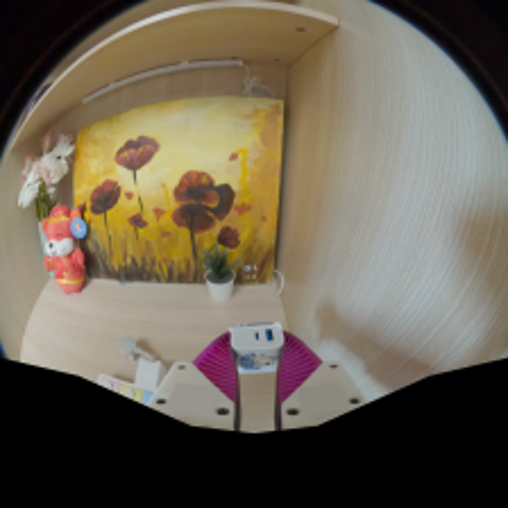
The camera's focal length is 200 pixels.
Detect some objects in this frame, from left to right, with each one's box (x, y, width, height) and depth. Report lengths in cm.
1. yellow flower painting: [75, 98, 208, 185]; 33.6 cm
2. white box: [134, 356, 34, 36]; 21.6 cm
3. small potted plant: [202, 243, 36, 59]; 38.1 cm

